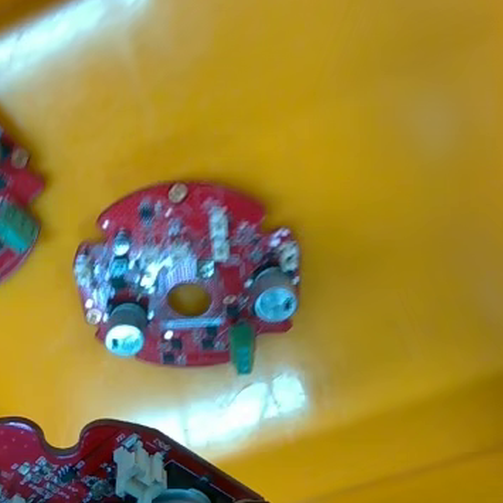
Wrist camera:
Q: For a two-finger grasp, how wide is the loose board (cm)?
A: 9.0
